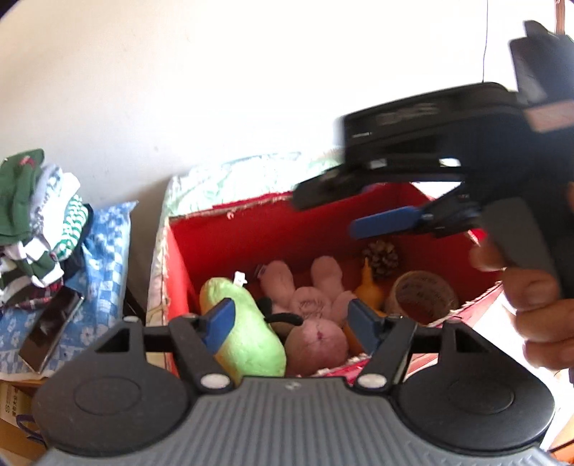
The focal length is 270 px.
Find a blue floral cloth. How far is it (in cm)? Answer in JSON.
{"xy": [106, 245], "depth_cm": 40.6}
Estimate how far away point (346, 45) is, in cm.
50.7
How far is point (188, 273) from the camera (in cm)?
29.3
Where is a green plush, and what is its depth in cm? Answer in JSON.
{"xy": [252, 350], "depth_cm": 20.2}
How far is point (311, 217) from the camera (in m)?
0.300
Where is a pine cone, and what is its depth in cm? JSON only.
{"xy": [381, 254], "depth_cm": 33.6}
